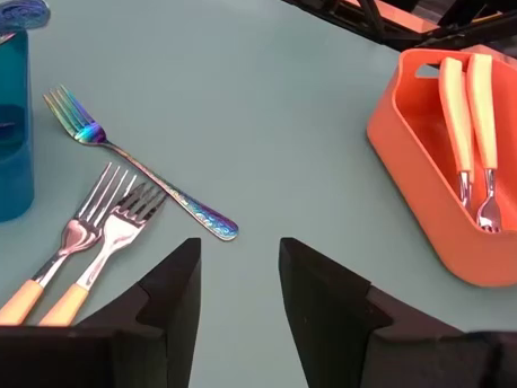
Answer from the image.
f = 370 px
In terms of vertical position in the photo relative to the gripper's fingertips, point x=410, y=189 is further up.
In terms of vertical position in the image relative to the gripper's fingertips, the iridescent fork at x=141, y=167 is further up.
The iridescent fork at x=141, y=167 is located 18 centimeters from the end effector's fingertips.
